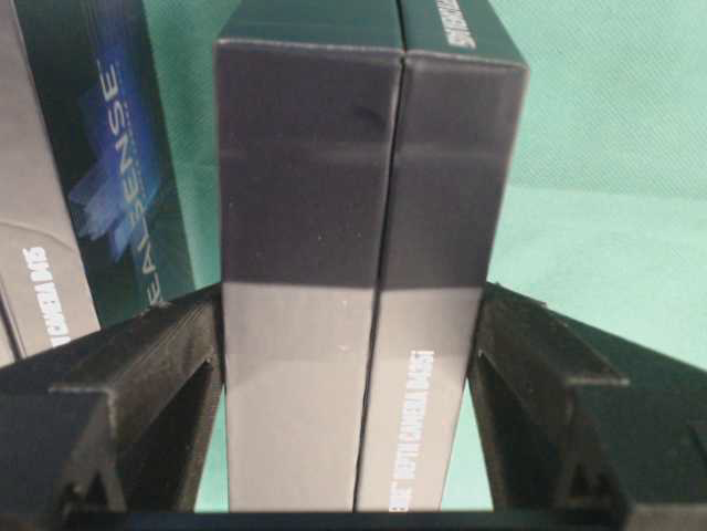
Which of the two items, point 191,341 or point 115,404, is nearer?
point 115,404

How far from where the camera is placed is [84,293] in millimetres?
172

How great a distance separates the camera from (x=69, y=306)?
173 mm

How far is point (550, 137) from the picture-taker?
24.5cm

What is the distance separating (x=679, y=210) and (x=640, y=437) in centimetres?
20.0

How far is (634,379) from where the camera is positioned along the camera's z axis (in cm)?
9.3

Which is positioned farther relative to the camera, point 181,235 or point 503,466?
point 181,235

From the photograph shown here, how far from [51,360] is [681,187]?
222 mm

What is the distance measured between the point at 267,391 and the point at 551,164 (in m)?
0.149

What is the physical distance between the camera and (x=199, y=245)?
26.8cm

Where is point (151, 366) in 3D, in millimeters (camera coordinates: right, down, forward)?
(-29, 14, 107)

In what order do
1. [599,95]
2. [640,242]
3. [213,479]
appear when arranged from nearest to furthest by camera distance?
[599,95], [640,242], [213,479]

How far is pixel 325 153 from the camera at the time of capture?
116 mm

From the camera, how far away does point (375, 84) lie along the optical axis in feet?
0.360

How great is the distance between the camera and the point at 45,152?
0.155 meters

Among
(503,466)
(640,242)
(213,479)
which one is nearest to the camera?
(503,466)

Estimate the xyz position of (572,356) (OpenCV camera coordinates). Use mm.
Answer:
(32, 12, 102)

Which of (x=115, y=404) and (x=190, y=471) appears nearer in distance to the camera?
(x=115, y=404)

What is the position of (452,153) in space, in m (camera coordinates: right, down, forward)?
(0.017, -0.020, 0.118)

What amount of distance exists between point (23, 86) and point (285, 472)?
9.8 cm

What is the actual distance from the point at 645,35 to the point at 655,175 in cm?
4.8

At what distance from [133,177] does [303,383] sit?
96 mm

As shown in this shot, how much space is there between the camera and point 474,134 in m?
0.115
